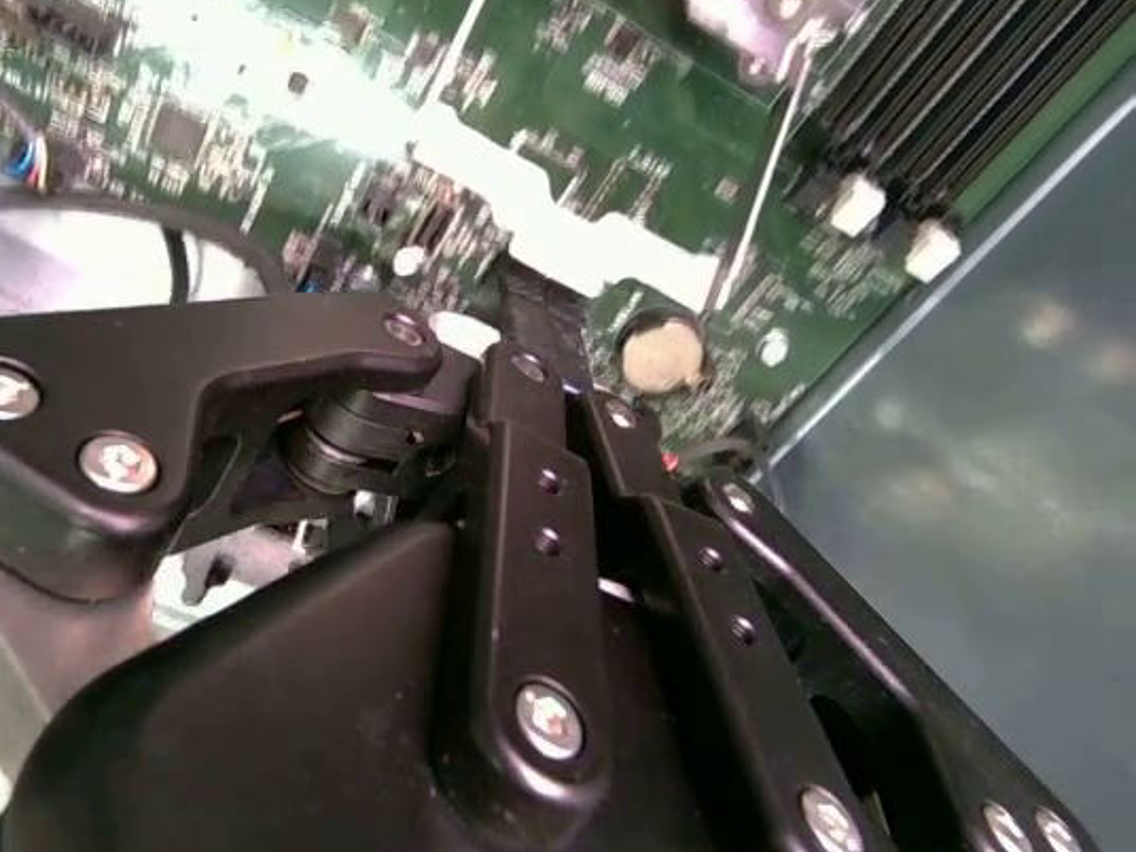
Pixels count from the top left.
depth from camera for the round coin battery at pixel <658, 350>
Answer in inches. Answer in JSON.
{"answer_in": 8.0}

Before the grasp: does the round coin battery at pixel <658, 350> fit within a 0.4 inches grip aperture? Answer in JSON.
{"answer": false}

